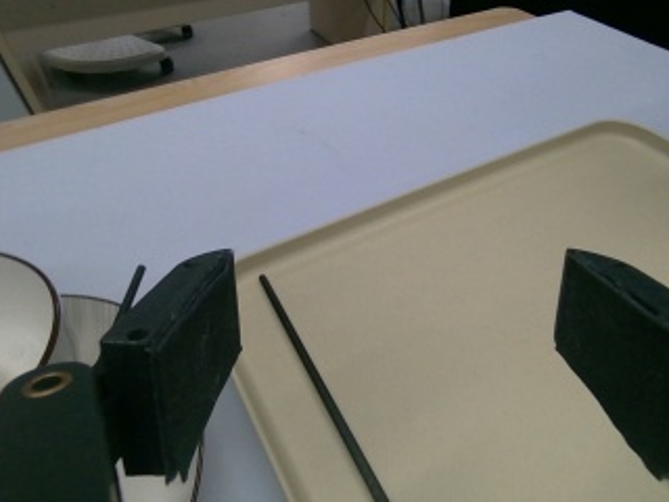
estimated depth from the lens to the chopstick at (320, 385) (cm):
22.3
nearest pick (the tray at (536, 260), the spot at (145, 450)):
spot at (145, 450)
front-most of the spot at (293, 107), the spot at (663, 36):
spot at (293, 107)
